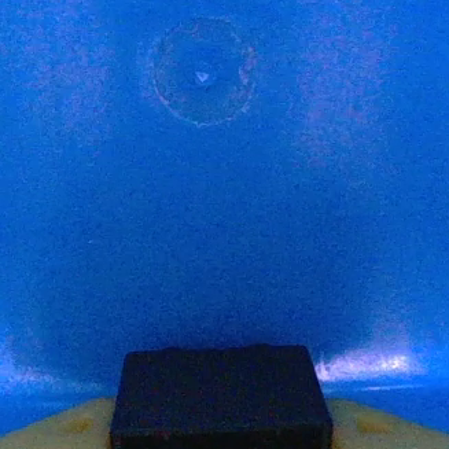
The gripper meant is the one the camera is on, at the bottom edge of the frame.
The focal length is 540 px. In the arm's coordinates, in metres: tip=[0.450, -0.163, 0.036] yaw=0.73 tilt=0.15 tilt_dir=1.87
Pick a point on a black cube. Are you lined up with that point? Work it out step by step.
Black cube: pixel (220, 434)
Where the gripper would land: (222, 428)
Offset right in the picture ≈ -0.001 m
Offset up in the picture ≈ 0.011 m
Picture right, in the arm's axes = (cos(yaw), sin(yaw)) = (cos(0.73), sin(0.73)) = (0.745, 0.667)
Picture up, in the arm's axes = (-sin(yaw), cos(yaw)) = (-0.667, 0.745)
Move = offset right × picture right + offset up × picture up = -0.001 × (0.745, 0.667) + 0.011 × (-0.667, 0.745) = (-0.008, 0.008) m
New position = tip + move = (0.450, -0.163) + (-0.008, 0.008) = (0.442, -0.155) m
Distance to move = √((-0.008)² + 0.008²) = 0.011 m
Lined up (within 0.02 m)? 0.011 < 0.02, so yes
